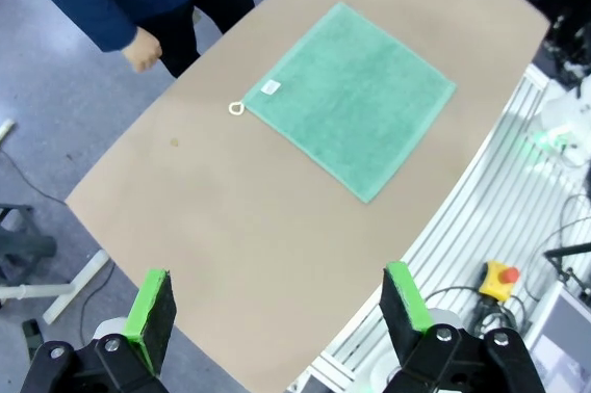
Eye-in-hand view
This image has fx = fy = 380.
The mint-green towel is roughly 0.33 metres across.
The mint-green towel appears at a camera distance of 0.77 metres.
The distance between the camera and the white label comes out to 0.78 metres.
